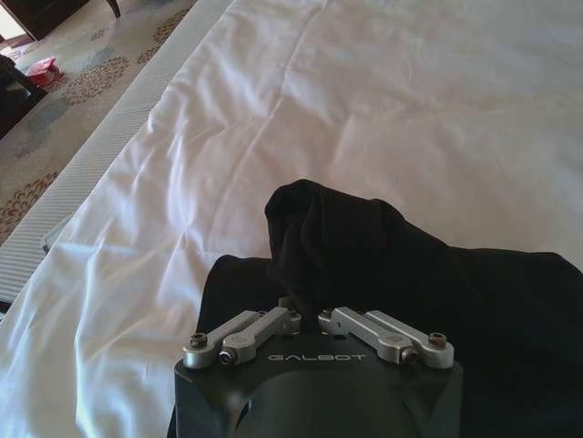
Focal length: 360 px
Depth estimate for the surface at 414,128, please. Give it in inches. 15.1 inches
Give me the range from the camera to the surface at 146,219. Give it in inches. 17.7 inches
The surface at 323,77 is how far from the surface at 414,128? Give it in inches. 6.7 inches
Between the surface at 144,15 and the surface at 76,25, how much farther out is the latter? Give it in inches. 23.9 inches
the depth at the surface at 205,263? Give it in inches. 14.4 inches
Would the surface at 517,132 be more than 7.3 inches from the camera in this shot? Yes or no? Yes
How much is the distance from the surface at 146,219 to the surface at 205,263? Give it in inches. 5.3 inches
